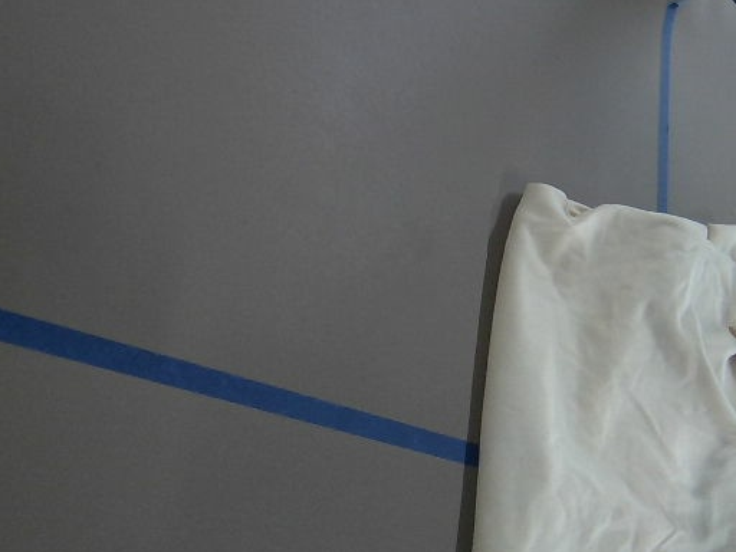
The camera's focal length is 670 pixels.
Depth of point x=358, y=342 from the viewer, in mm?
283 mm
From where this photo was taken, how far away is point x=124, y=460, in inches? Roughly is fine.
9 in
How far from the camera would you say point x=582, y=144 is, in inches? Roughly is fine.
16 in
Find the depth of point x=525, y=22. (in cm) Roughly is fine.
39 cm
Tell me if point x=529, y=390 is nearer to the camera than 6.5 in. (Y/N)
N
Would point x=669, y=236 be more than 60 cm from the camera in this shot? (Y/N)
N
